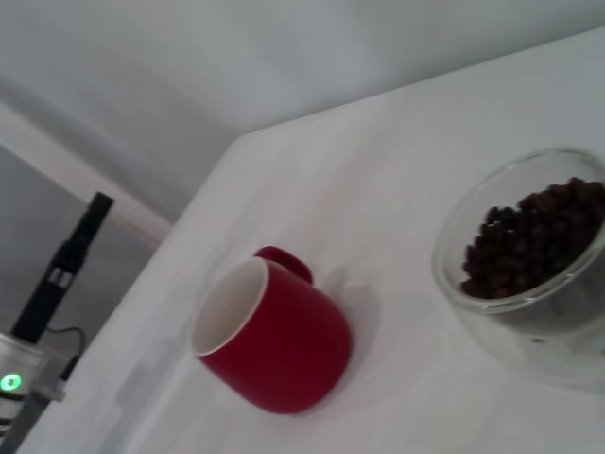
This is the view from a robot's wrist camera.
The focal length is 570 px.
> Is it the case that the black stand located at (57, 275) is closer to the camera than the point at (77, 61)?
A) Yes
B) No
A) Yes
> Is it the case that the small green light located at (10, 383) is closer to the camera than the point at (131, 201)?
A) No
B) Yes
B) Yes
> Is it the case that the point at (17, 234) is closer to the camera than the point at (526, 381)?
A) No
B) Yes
A) No
